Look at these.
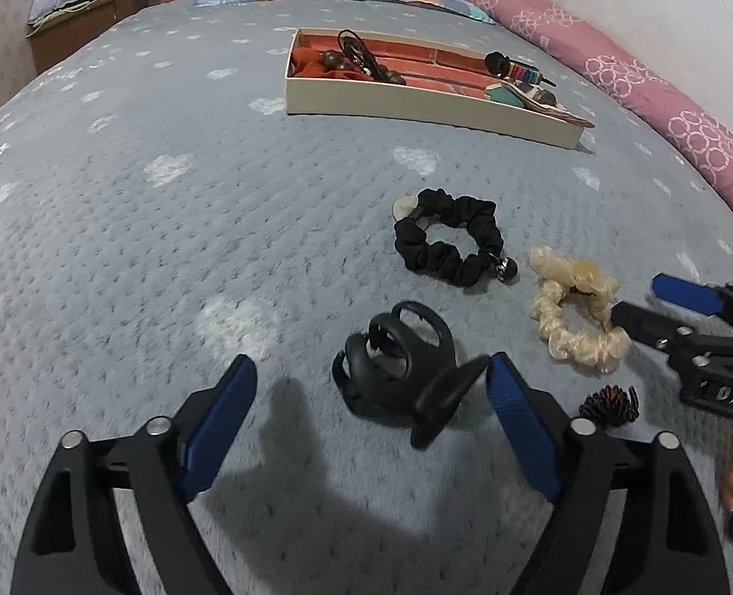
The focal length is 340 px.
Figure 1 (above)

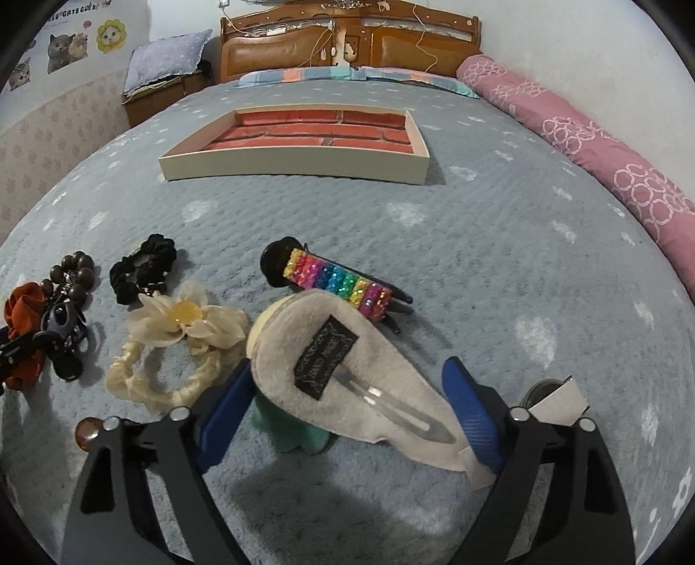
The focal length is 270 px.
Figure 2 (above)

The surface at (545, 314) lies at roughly 153 millimetres from the camera.
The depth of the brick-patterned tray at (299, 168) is 262 millimetres.
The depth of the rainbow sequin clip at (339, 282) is 130 millimetres.
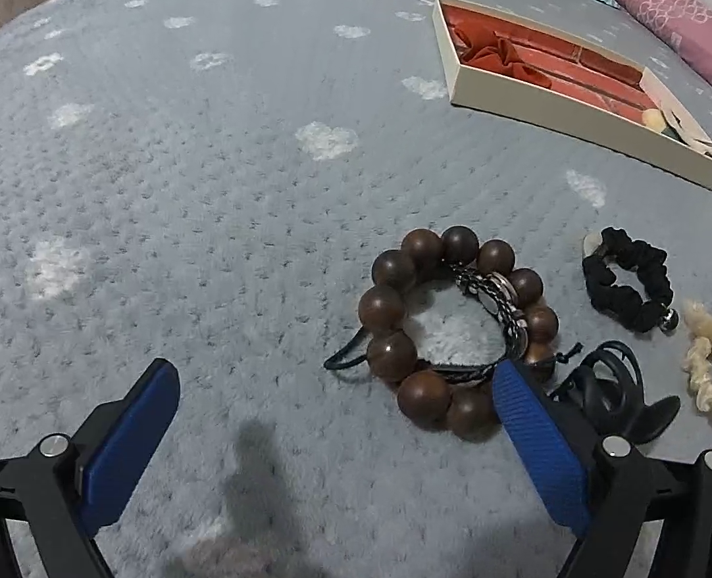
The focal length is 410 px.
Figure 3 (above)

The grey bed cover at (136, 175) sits 203 millimetres from the camera.
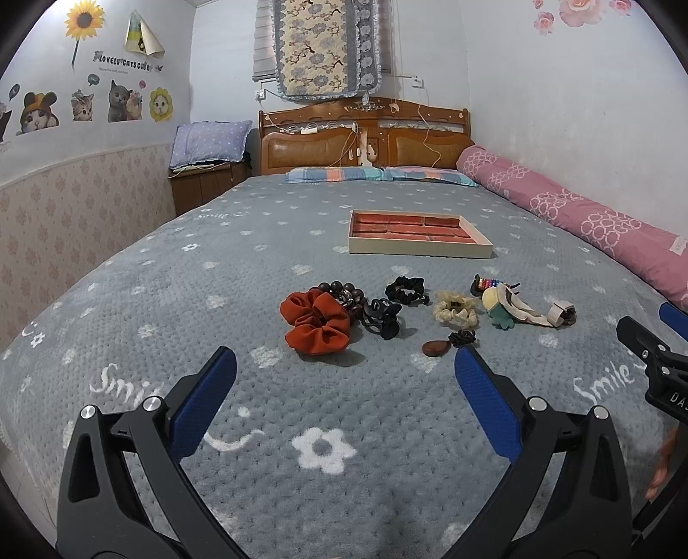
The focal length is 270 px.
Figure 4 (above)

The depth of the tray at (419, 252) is 552 millimetres.
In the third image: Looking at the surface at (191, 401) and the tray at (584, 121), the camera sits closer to the surface at (191, 401).
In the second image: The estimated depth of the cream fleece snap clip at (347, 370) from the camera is 108 millimetres.
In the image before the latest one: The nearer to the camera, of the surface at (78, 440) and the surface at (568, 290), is the surface at (78, 440).
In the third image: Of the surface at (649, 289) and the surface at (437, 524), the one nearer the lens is the surface at (437, 524).
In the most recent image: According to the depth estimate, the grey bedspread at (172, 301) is 383 millimetres from the camera.
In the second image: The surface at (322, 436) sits 104 millimetres from the camera.
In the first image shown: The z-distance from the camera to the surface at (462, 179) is 232 millimetres.
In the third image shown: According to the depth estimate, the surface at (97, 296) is 157 millimetres from the camera.
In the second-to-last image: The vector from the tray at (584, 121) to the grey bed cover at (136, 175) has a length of 336 millimetres.
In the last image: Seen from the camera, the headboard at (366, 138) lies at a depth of 1899 millimetres.
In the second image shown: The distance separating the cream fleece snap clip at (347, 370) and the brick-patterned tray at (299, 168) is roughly 227 millimetres.
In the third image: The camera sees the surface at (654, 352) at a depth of 179 millimetres.
